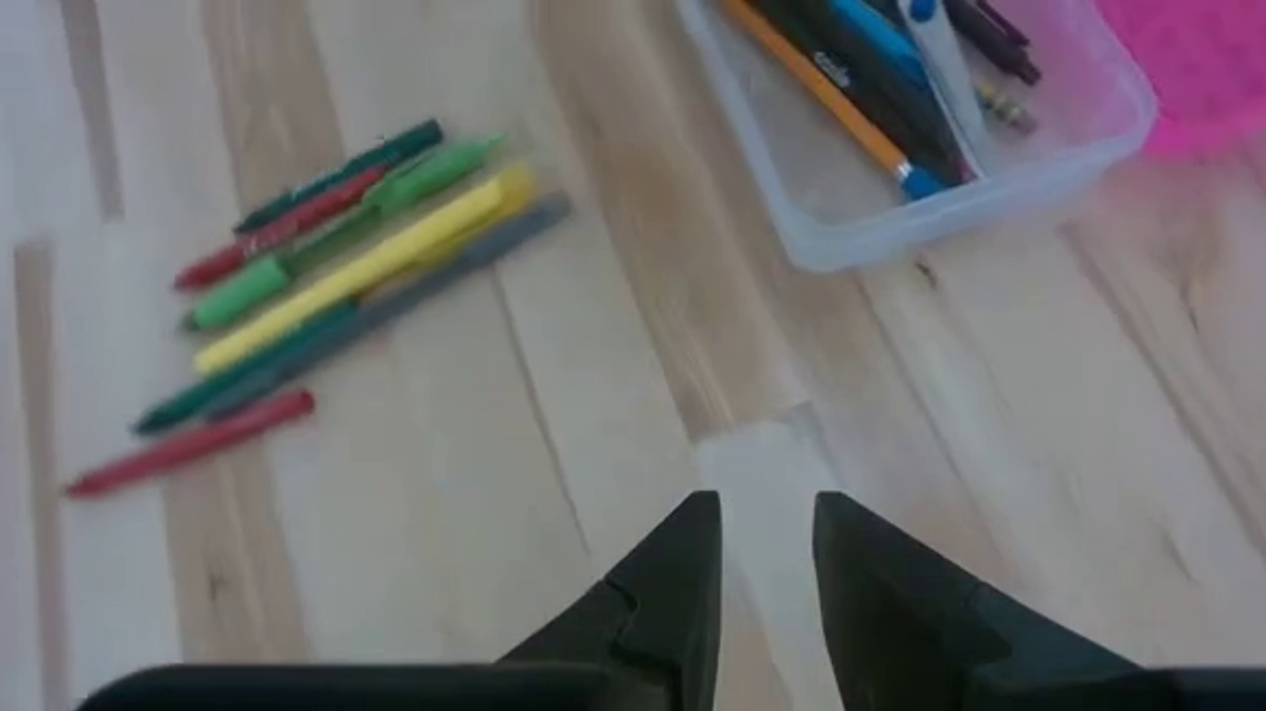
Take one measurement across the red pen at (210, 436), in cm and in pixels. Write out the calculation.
Real span ≈ 8.8 cm
Edges: (66, 494), (310, 397)
Span in pixels = √((310 − 66)² + (494 − 397)²) = 263 px
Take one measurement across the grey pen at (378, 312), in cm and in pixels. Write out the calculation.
Real span ≈ 15.0 cm
Edges: (206, 415), (568, 199)
Span in pixels = √((568 − 206)² + (415 − 199)²) = 422 px
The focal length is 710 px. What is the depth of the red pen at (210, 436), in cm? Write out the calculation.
Distance from the camera = focal length × real span ÷ span in pixels = 710 × 8.8 ÷ 263 = 23.8 cm
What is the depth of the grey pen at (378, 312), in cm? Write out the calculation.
Distance from the camera = focal length × real span ÷ span in pixels = 710 × 15.0 ÷ 422 = 25.2 cm
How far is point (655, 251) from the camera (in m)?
0.264
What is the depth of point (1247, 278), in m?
0.252
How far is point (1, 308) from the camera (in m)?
0.268
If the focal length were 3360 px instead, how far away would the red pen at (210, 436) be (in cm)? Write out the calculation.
Distance from the camera = focal length × real span ÷ span in pixels = 3360 × 8.8 ÷ 263 = 112.4 cm
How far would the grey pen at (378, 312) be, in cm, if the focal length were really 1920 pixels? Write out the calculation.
Distance from the camera = focal length × real span ÷ span in pixels = 1920 × 15.0 ÷ 422 = 68.2 cm
